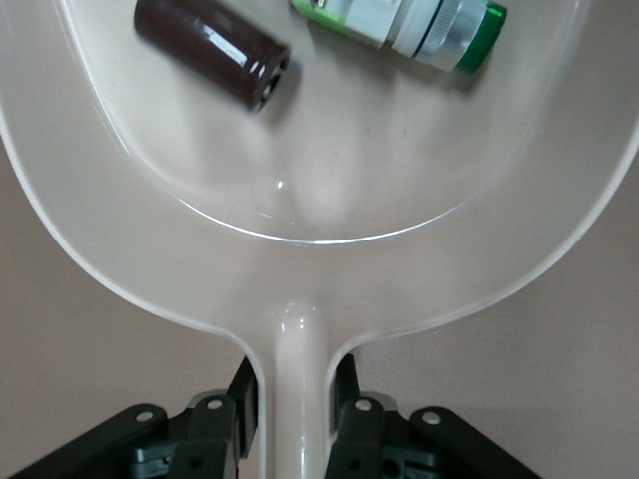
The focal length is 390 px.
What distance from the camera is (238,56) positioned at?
145 millimetres

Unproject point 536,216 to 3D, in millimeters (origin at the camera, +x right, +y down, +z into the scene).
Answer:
(78, -10, 141)

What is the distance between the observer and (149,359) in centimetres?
23.2

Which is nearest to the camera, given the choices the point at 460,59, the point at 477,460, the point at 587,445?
the point at 477,460

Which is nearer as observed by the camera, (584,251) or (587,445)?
(584,251)

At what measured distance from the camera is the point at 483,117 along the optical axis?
157mm

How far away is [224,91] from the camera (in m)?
0.157

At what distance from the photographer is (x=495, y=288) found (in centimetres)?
13.5

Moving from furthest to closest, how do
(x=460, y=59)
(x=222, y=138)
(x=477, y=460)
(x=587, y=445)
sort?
1. (x=587, y=445)
2. (x=222, y=138)
3. (x=460, y=59)
4. (x=477, y=460)

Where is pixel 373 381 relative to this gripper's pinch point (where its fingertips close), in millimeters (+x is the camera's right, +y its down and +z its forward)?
(40, 18, 61)

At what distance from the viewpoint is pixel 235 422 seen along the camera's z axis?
11.3cm

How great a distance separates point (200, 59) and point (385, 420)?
0.144m

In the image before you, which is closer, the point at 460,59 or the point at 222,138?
the point at 460,59

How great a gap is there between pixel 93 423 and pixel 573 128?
0.314 meters

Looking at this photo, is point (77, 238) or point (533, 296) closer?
point (77, 238)

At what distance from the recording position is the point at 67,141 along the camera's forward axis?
0.476 ft

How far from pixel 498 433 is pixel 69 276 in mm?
267

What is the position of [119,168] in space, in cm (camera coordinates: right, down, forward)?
(-8.6, -3.2, 16.2)

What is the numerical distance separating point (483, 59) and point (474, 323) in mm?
130

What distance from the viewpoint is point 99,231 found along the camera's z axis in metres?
0.143

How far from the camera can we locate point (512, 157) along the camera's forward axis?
156mm

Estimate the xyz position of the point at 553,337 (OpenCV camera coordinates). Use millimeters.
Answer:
(124, 50, 205)

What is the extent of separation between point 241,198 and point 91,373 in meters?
0.160

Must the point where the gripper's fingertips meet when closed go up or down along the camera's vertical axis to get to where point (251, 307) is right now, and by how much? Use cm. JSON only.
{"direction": "up", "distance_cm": 3.7}

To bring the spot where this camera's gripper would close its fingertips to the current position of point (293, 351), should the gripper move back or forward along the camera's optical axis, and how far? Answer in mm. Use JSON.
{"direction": "back", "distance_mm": 25}

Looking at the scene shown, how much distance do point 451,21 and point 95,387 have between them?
0.909 feet

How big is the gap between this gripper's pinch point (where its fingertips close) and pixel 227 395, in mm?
48
